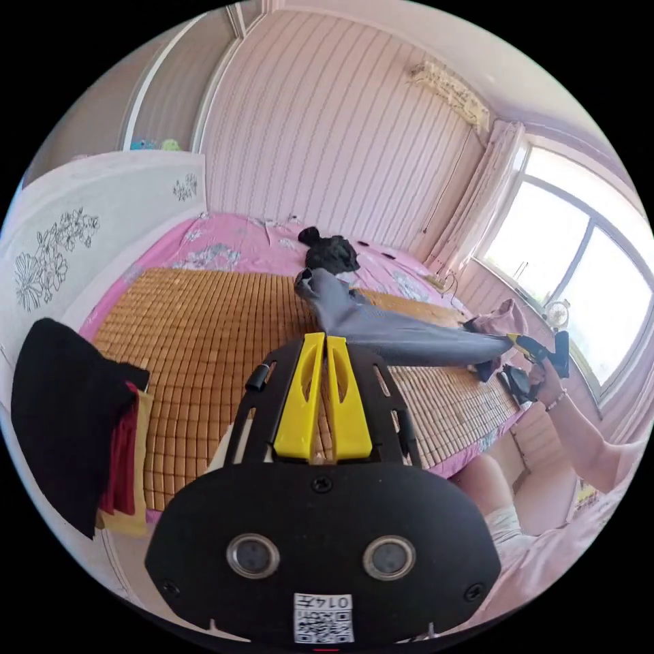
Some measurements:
From the lens, the bamboo mat near (204, 327) is about 46 cm away.
Of the black garment near (330, 252) and the spot at (159, 319), the one with the larger depth is the black garment near (330, 252).
The 3D distance between the black garment near (330, 252) and the bed near (225, 242) comes to 59 cm.
Comparing how far the bed near (225, 242) and the spot at (251, 201) are from the camera, the nearer is the bed near (225, 242).
